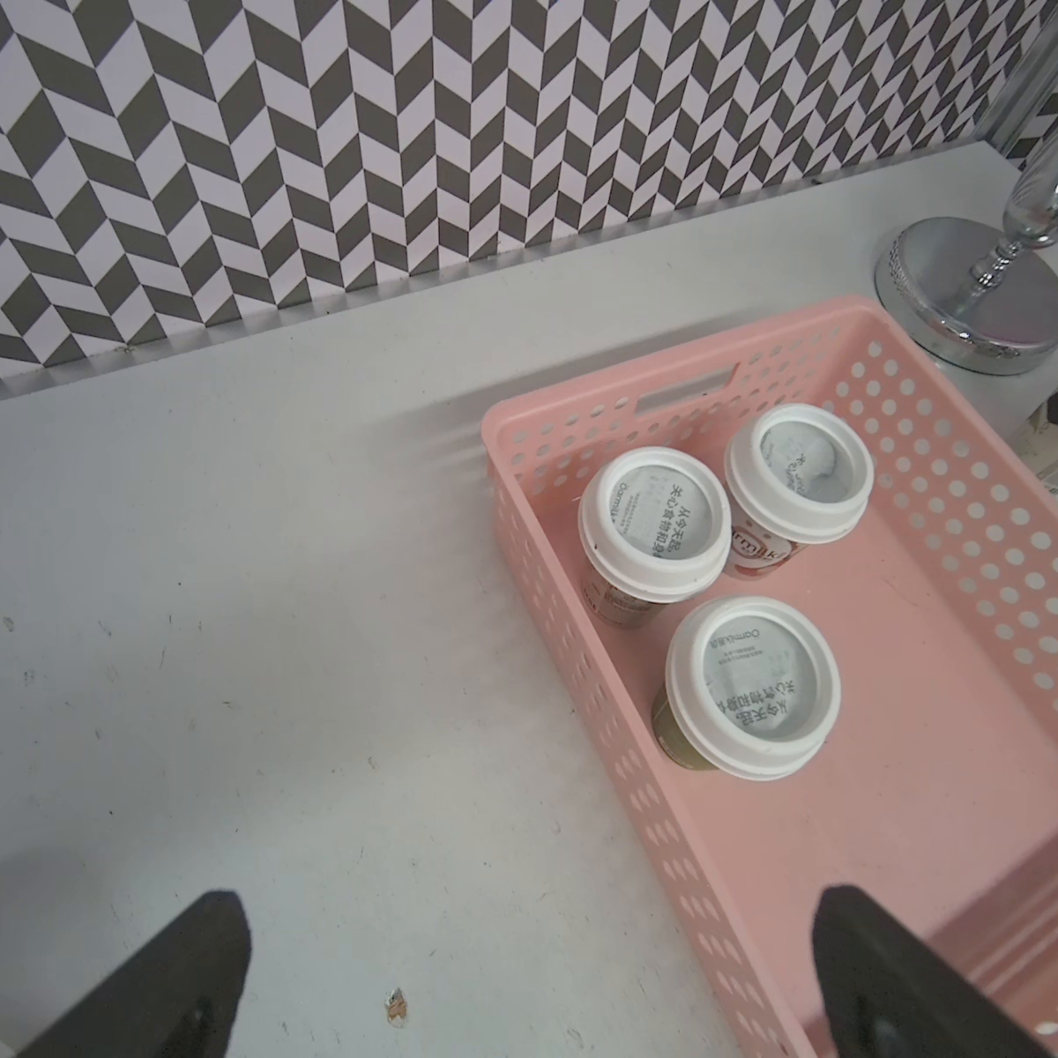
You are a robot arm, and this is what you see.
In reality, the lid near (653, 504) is 6.8 cm wide.
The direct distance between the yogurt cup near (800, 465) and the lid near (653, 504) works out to 8.9 cm.
